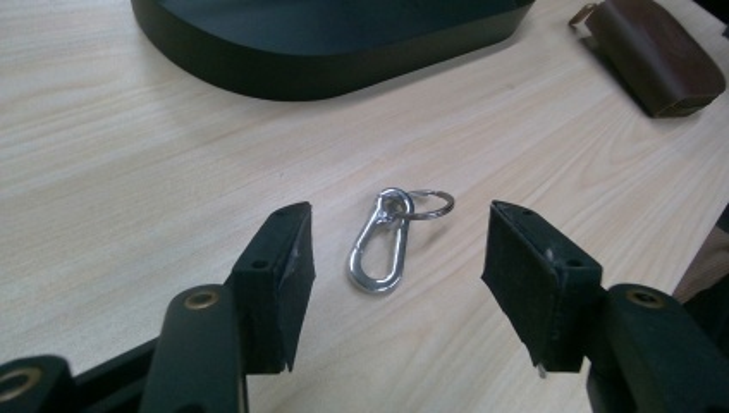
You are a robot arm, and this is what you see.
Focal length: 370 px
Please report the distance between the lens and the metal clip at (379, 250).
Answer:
Maybe 16.3 cm.
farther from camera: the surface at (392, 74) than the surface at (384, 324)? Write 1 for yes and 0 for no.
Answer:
1
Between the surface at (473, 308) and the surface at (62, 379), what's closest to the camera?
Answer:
The surface at (62, 379).
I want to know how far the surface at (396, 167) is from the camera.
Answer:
18.9 cm, roughly.
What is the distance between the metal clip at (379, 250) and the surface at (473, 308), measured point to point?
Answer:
About 4.8 cm, straight-line.
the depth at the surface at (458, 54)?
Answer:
I'd say 24.8 cm.
